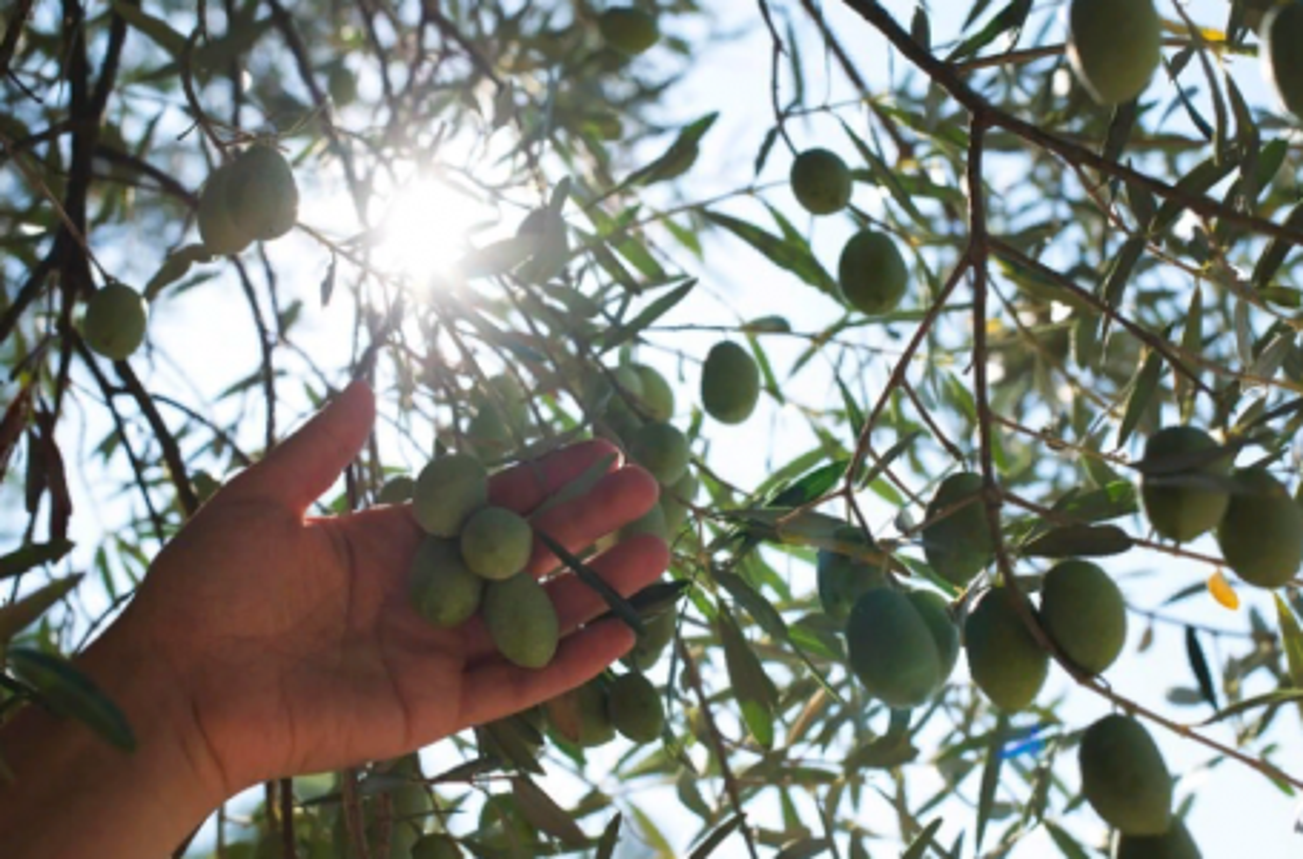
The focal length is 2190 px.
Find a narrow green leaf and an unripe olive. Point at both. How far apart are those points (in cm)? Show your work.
Narrow green leaf: at (748, 680), depth ≈ 57.5 cm
Unripe olive: at (1126, 777), depth ≈ 45.0 cm
Gap in the image plane ≈ 7.2 cm
Depth gap = 57.5 - 45.0 = 12.5 cm
Straight-line distance = sqrt(gap in the image plane^2 + depth gap^2) = sqrt(7.2^2 + 12.5^2) = 14.4 cm
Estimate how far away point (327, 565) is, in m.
0.560
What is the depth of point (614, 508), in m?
0.545
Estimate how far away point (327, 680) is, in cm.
54.5
